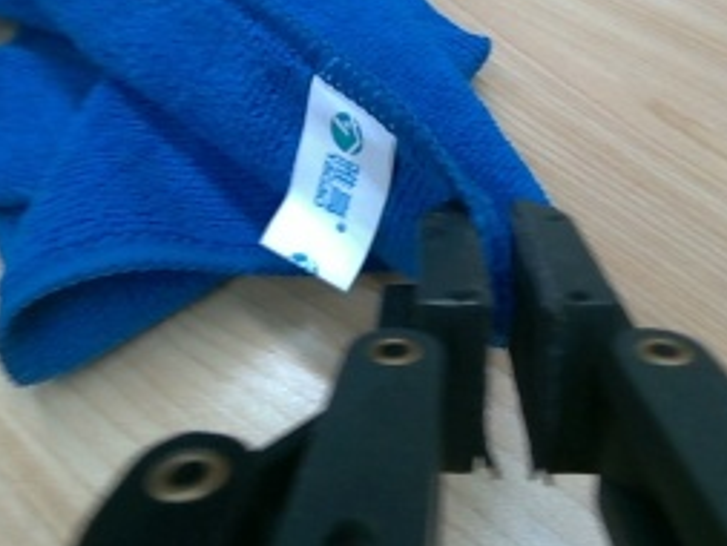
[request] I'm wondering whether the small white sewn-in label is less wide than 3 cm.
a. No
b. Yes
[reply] b
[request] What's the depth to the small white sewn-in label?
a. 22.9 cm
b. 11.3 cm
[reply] b
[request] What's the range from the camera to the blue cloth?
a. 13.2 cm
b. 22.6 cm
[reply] a
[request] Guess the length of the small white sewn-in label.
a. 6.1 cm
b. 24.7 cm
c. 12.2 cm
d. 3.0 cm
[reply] d
